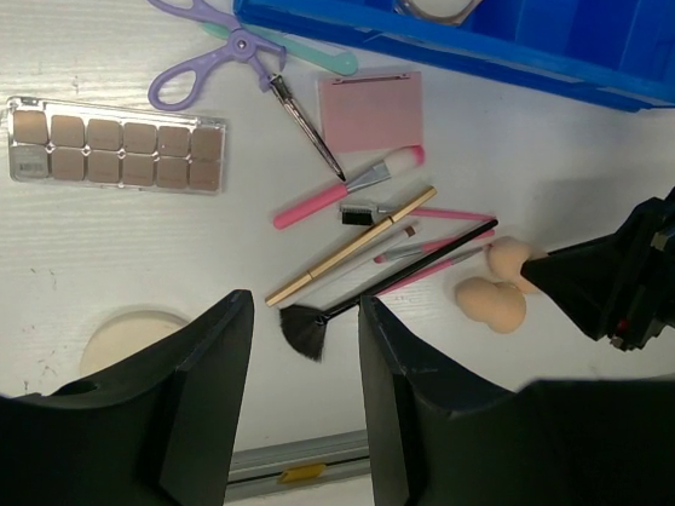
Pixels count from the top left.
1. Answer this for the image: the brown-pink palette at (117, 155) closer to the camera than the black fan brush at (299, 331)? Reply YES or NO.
YES
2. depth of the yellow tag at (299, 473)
I'd say 41.4cm.
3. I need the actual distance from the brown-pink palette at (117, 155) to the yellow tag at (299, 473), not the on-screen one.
Just about 30.0cm.
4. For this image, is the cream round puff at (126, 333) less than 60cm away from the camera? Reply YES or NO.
YES
